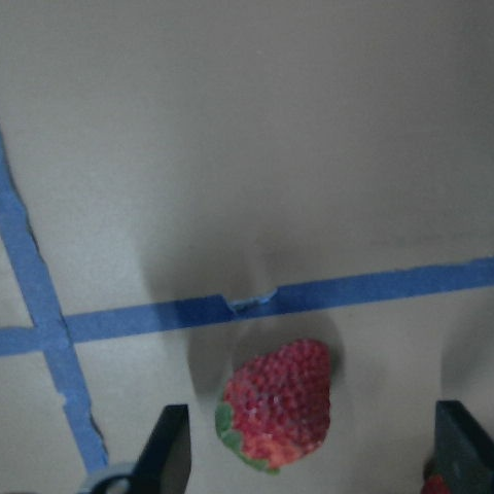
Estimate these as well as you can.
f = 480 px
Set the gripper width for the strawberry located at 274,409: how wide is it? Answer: approx. 3.6cm
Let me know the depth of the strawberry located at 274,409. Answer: approx. 12.9cm
